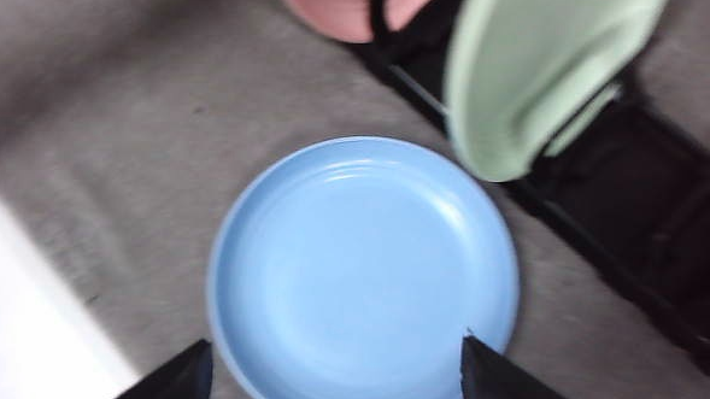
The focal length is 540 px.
The side-to-side move that centers the gripper on the blue plate near (361,257) is 0.02m to the right.
Projected onto the approach axis, the distance from the fingertips to the blue plate near (361,257) comes to 0.24m.
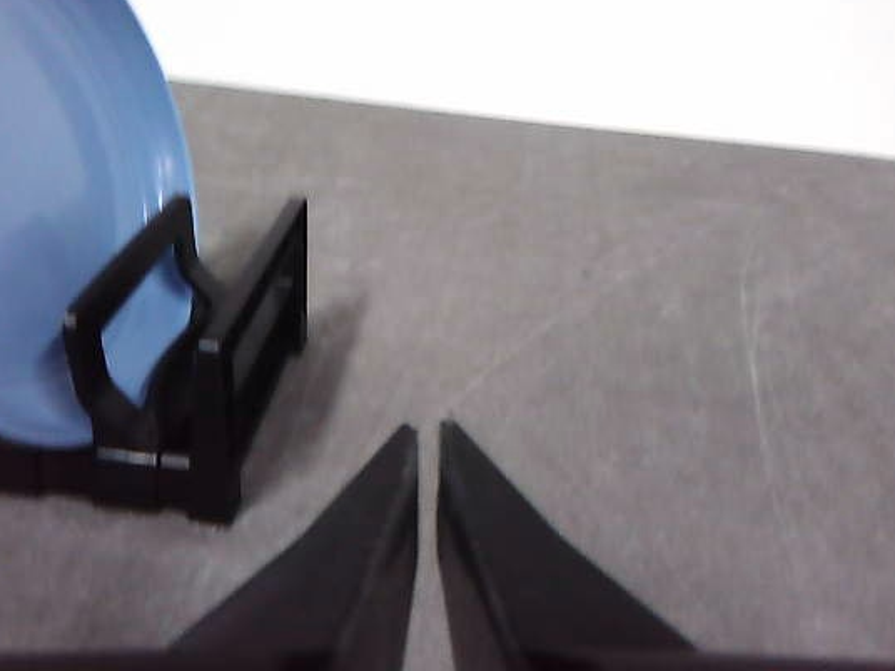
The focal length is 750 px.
The side-to-side move that centers the gripper on the blue plate near (32,146) is 0.16m to the left.
Projected onto the approach axis, the distance from the fingertips to the blue plate near (32,146) comes to 0.19m.
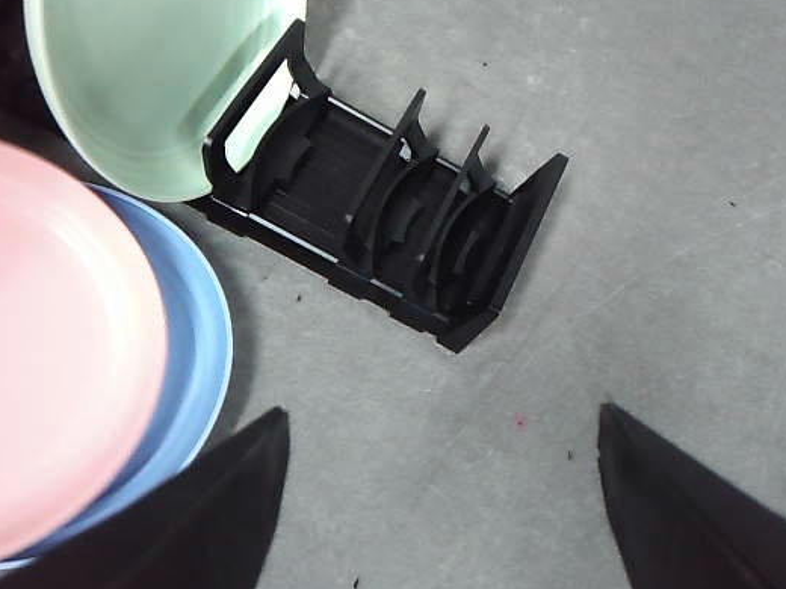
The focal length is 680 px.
The side-to-side move that centers the gripper on the green plate near (156,3) is 0.15m to the left.
Projected onto the approach axis, the distance from the fingertips to the blue plate near (197,311) comes to 0.24m.
